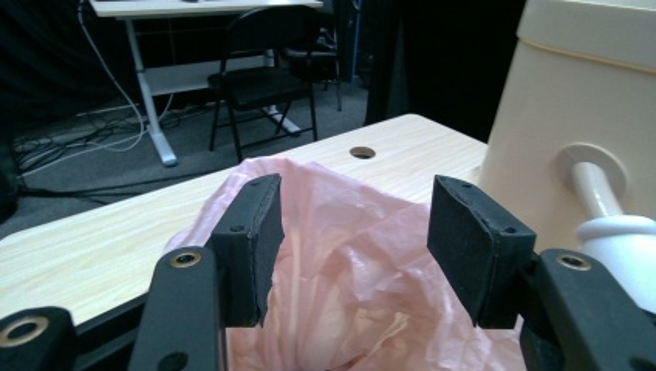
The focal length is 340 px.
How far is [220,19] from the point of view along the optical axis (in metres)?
1.938

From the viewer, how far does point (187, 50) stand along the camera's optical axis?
191.7 cm

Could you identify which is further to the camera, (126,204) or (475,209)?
(126,204)

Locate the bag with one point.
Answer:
(348, 262)

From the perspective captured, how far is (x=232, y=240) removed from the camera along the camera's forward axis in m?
0.076

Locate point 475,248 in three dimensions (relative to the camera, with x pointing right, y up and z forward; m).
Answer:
(0.036, -0.015, 0.082)

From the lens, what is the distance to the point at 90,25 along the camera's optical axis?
170.6 cm

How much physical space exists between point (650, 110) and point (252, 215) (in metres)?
0.190

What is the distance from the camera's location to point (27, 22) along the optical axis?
161.6cm

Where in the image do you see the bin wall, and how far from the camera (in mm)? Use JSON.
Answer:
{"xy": [571, 99], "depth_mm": 178}

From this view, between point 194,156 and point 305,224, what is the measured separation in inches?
70.22

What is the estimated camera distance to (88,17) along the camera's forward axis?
1.692 meters

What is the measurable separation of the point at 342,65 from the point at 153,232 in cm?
240.7

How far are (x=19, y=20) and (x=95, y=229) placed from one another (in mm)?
1844

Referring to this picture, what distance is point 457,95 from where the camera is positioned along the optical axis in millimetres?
1531

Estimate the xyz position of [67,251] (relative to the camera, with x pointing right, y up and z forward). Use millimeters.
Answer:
(-321, -80, 410)

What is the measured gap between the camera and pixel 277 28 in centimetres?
134.1

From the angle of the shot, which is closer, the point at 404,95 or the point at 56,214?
the point at 56,214

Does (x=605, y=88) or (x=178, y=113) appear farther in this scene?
(x=178, y=113)
